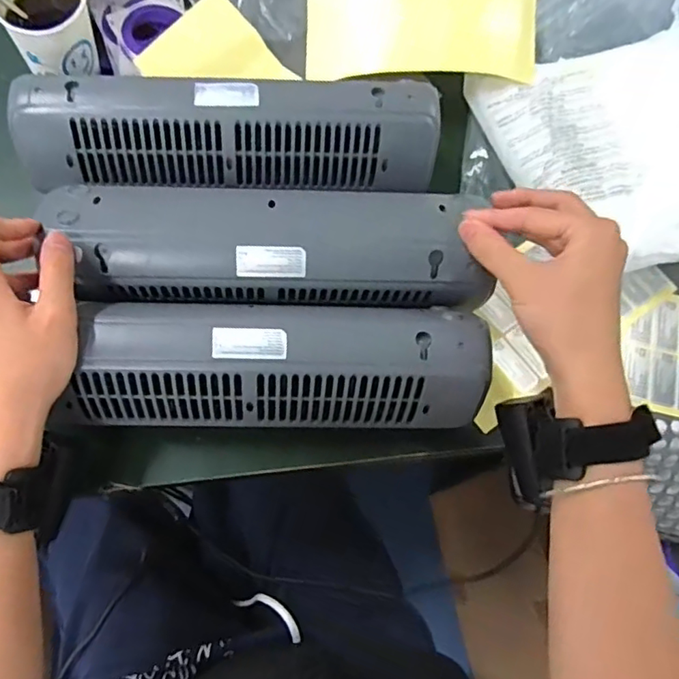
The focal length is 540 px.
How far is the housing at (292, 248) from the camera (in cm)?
37.2
